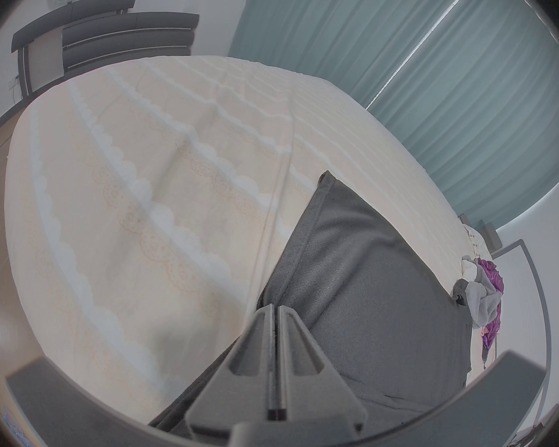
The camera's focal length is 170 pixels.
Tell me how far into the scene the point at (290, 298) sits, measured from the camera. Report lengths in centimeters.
12
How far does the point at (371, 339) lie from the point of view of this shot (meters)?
0.13
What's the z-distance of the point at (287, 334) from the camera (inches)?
3
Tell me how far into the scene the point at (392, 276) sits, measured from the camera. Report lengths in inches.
7
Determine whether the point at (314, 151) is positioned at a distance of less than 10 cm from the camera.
nope
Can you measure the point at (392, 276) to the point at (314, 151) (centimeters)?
21
